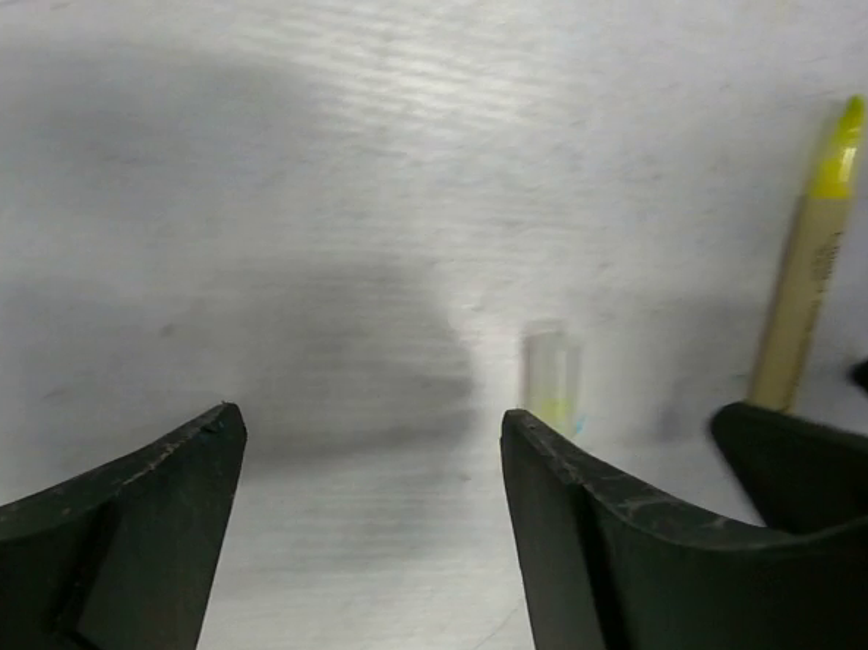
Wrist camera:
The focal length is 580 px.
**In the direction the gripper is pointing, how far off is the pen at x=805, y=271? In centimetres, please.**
4.4

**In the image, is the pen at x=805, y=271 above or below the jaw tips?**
above

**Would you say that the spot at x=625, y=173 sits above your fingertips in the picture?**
yes

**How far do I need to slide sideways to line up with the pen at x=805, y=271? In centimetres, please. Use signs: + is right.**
+12.6

